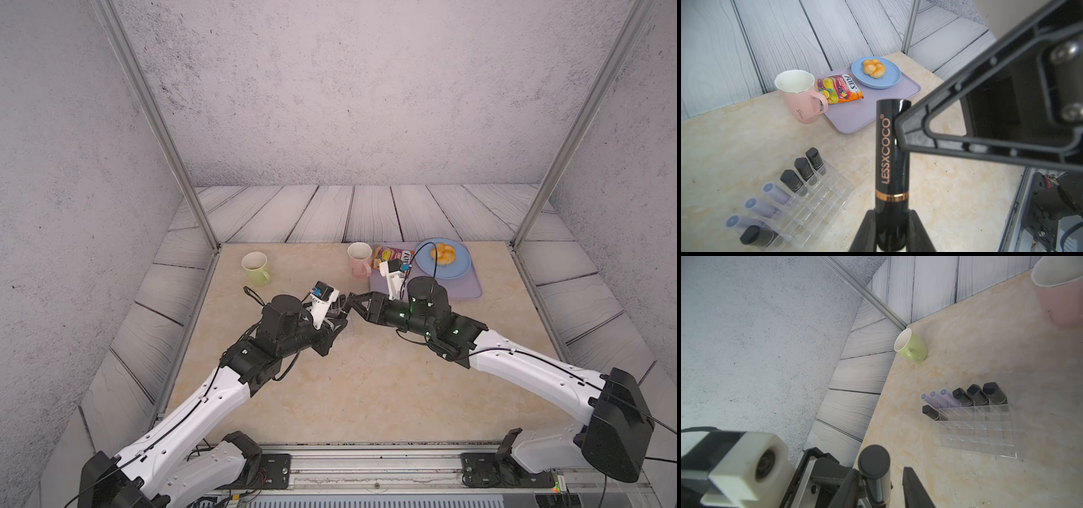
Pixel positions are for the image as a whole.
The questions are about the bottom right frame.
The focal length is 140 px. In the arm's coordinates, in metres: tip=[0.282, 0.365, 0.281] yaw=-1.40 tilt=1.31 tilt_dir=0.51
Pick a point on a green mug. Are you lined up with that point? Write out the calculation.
Green mug: pixel (911, 347)
Spot straight below the gripper: (1009, 497)
Error right in the image ≈ -0.065 m
Error up in the image ≈ 0.362 m
Image right, in the arm's axes = (cos(yaw), sin(yaw)) = (cos(-1.40), sin(-1.40)) = (0.170, -0.985)
Image up, in the arm's axes = (-sin(yaw), cos(yaw)) = (0.985, 0.170)
Move = error right × image right + error up × image up = -0.065 × (0.170, -0.985) + 0.362 × (0.985, 0.170) = (0.346, 0.126) m
Target = tip + move = (0.282, 0.365) + (0.346, 0.126) = (0.628, 0.491) m
Distance to move = √(0.346² + 0.126²) = 0.368 m
Lined up (within 0.02 m)? 0.368 ≥ 0.02, so no
